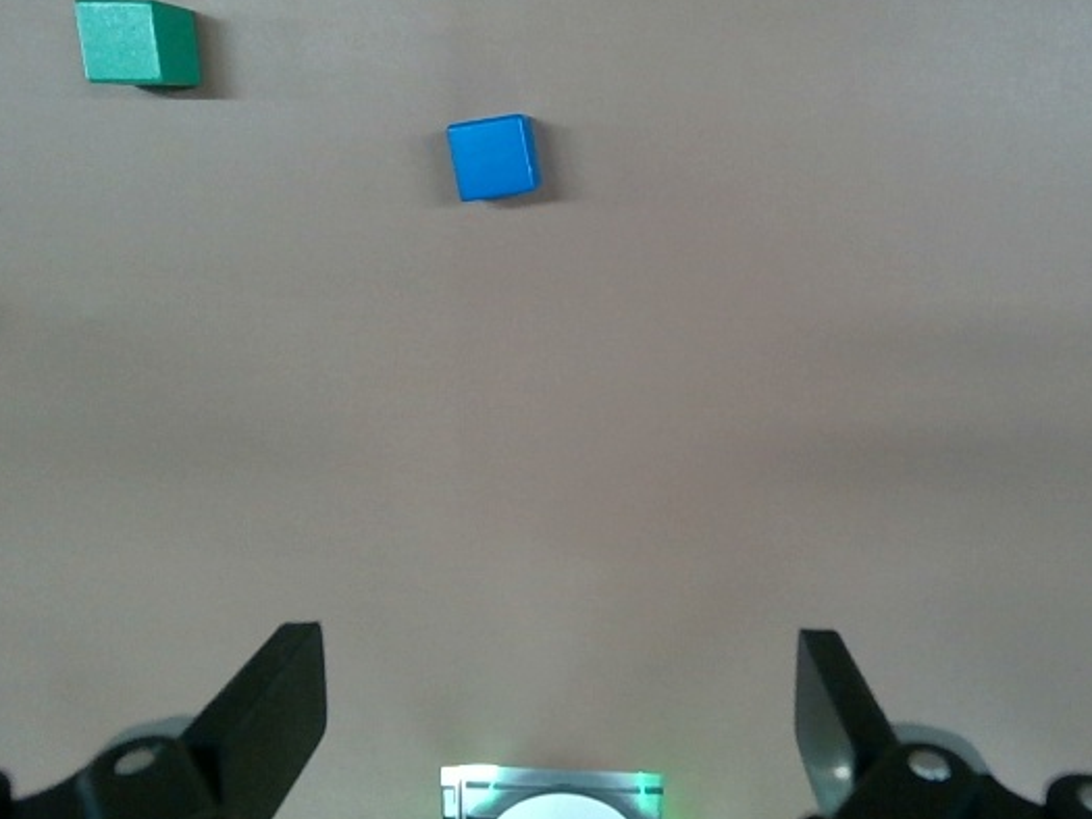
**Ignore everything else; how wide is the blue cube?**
2.2 in

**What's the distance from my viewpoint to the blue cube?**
20.5 in

